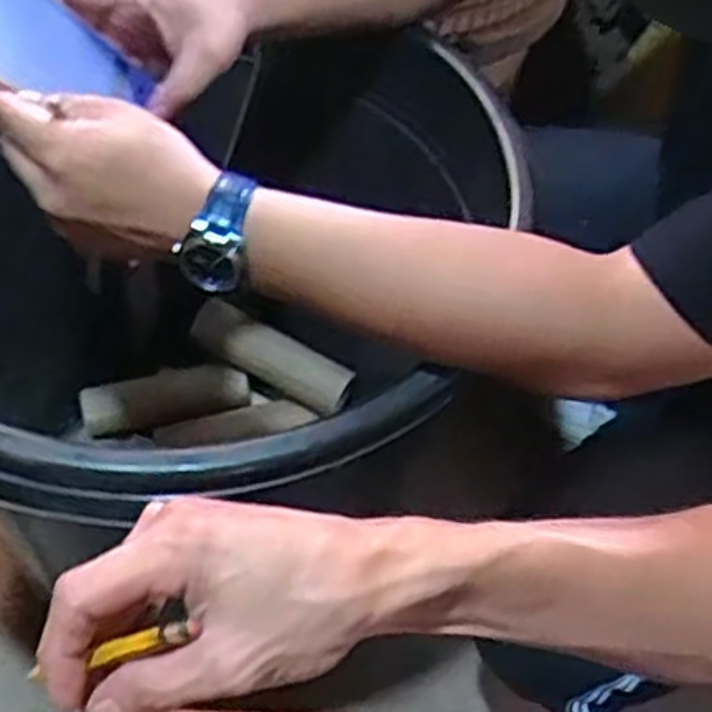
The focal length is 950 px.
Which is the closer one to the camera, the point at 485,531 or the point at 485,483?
the point at 485,531

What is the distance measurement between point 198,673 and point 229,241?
0.797 feet

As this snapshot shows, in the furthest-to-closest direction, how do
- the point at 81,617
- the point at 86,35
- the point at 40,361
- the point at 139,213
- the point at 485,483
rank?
the point at 40,361 → the point at 485,483 → the point at 86,35 → the point at 139,213 → the point at 81,617

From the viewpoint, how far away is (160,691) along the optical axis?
0.34 meters

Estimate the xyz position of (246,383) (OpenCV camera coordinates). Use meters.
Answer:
(-0.120, 0.030, 1.041)

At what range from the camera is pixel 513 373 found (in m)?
0.54

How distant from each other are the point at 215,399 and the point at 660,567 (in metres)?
0.70

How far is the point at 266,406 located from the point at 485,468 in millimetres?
271

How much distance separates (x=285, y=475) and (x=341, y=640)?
0.576 ft

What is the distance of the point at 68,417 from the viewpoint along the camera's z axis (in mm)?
1067

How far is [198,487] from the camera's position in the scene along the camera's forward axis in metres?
0.51

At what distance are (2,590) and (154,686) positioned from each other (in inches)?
27.08

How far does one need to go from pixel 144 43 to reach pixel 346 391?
46.6 centimetres

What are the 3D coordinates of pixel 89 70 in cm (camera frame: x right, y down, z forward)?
(-16.6, -17.8, 58.9)

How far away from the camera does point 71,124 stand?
1.628ft

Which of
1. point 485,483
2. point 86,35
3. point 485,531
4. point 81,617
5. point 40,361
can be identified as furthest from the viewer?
point 40,361

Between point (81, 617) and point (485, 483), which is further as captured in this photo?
point (485, 483)

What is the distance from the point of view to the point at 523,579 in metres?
0.38

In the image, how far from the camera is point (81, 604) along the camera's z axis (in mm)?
338

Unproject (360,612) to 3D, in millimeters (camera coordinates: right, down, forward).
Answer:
(1, 94, 348)

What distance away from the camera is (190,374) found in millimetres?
1028

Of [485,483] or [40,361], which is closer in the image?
[485,483]

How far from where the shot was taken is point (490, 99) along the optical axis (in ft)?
2.25
